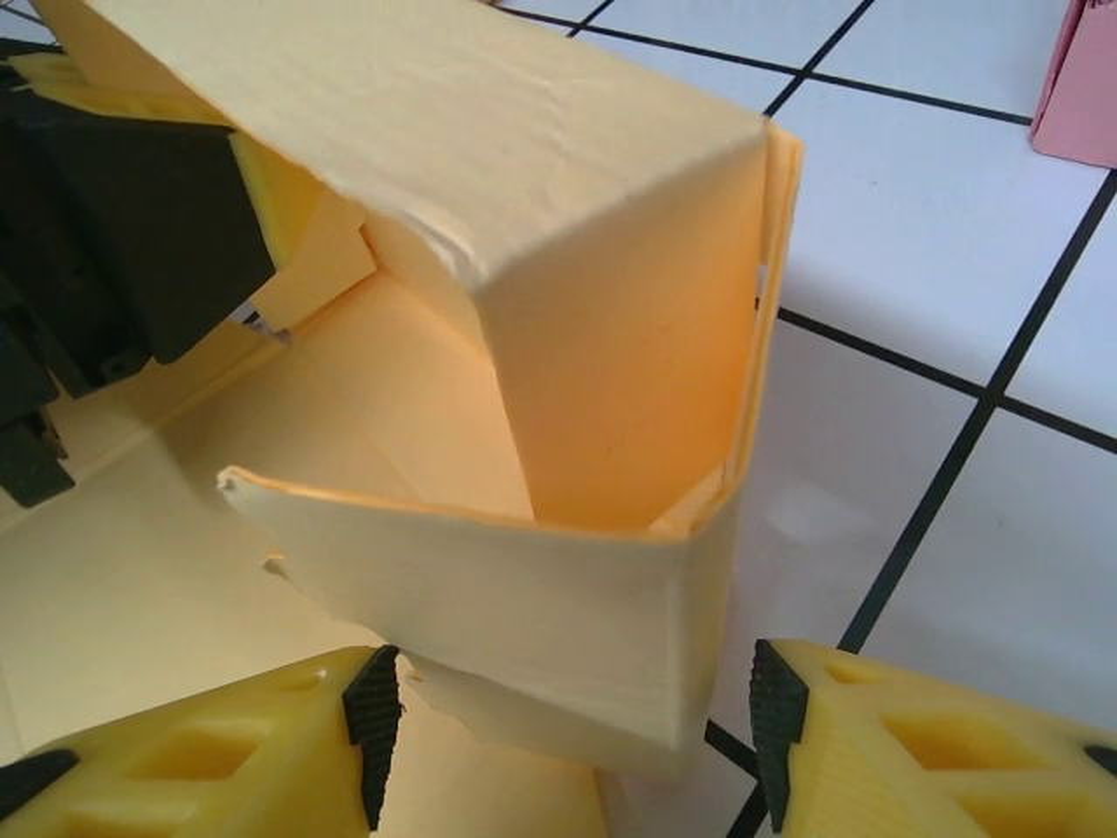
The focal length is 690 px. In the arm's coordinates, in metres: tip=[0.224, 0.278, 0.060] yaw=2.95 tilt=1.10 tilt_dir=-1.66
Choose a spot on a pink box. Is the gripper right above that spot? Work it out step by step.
Pink box: at (1075, 117)
Spot straight below the gripper: (623, 752)
Gap right in the image ~ 0.134 m
Gap up in the image ~ 0.148 m
Image right, in the arm's axes = (cos(yaw), sin(yaw)) = (cos(2.95), sin(2.95)) = (-0.982, 0.190)
Image up, in the arm's axes = (-sin(yaw), cos(yaw)) = (-0.190, -0.982)
Move = gap right * image right + gap up * image up = 0.134 * (-0.982, 0.190) + 0.148 * (-0.190, -0.982) = (-0.160, -0.120) m
Goal = tip + move = (0.224, 0.278) + (-0.160, -0.120) = (0.064, 0.158) m
Length of the move = sqrt((-0.160)**2 + (-0.120)**2) = 0.200 m
Lined up (within 0.02 m)? 0.200 >= 0.02, so no
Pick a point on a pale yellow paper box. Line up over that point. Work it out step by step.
Pale yellow paper box: at (482, 409)
Spot straight below the gripper: (623, 752)
Gap right in the image ~ -0.033 m
Gap up in the image ~ 0.086 m
Image right, in the arm's axes = (cos(yaw), sin(yaw)) = (cos(2.95), sin(2.95)) = (-0.982, 0.190)
Image up, in the arm's axes = (-sin(yaw), cos(yaw)) = (-0.190, -0.982)
Move = gap right * image right + gap up * image up = -0.033 * (-0.982, 0.190) + 0.086 * (-0.190, -0.982) = (0.016, -0.091) m
Goal = tip + move = (0.224, 0.278) + (0.016, -0.091) = (0.240, 0.187) m
Length of the move = sqrt(0.016**2 + (-0.091)**2) = 0.092 m
Lined up to begin with (within 0.02 m)? 0.092 >= 0.02, so no
